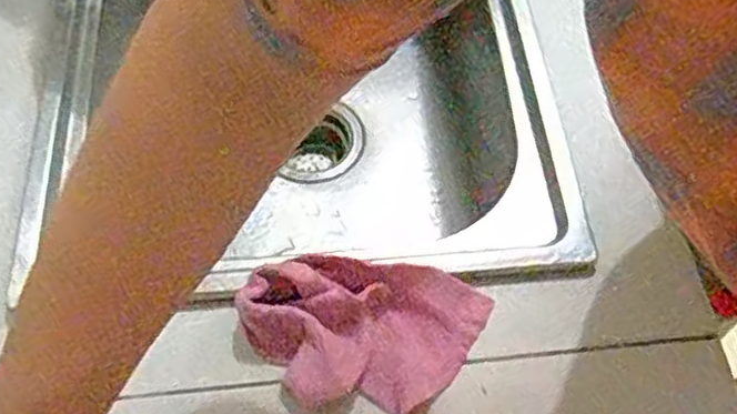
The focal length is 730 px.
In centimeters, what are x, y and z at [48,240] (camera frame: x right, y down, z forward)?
(-13.8, 1.4, 32.0)

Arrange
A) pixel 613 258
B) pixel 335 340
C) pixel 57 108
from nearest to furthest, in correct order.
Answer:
pixel 335 340, pixel 613 258, pixel 57 108

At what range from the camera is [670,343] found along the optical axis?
1.519 feet

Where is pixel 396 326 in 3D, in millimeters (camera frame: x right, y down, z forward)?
(18, 75, 458)

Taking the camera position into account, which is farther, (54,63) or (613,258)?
(54,63)

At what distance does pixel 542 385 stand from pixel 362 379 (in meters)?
0.11

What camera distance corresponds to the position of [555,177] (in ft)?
1.69

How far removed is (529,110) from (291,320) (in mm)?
233

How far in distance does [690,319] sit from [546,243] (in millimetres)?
105

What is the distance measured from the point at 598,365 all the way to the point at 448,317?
99mm

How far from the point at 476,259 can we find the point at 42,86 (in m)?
0.36

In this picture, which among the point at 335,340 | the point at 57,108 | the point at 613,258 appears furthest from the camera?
the point at 57,108

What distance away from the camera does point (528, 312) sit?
0.47 meters

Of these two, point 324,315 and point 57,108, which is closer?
point 324,315

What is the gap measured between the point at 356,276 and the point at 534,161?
0.523 feet

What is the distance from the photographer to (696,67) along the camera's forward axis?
0.860 ft

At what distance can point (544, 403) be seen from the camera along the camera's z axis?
0.44 m

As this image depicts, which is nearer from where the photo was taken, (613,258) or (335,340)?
(335,340)

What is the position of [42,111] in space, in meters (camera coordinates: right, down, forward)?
(-0.245, -0.072, 0.560)

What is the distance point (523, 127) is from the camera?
1.753 ft

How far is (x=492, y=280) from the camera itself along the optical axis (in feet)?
1.58

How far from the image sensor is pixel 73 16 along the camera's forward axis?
2.028ft

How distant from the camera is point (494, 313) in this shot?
473 millimetres
